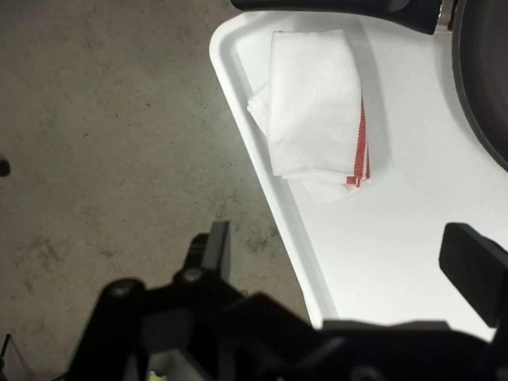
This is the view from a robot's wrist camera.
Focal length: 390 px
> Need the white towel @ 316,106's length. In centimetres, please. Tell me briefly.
At full length, the white towel @ 316,106 measures close to 17.7cm.
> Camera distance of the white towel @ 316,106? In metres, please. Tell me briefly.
Seen from the camera, the white towel @ 316,106 lies at a depth of 0.375m.
